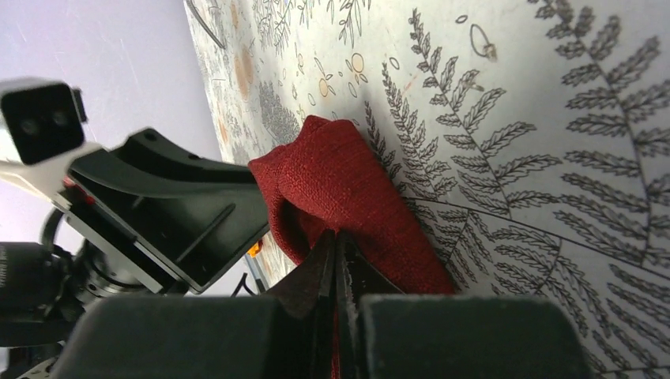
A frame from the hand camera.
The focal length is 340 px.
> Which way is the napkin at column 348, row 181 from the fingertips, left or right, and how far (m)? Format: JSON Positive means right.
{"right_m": 0.004}
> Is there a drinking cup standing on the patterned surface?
No
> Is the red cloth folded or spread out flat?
Folded
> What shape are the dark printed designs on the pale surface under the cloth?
Fern-like leaf sprays
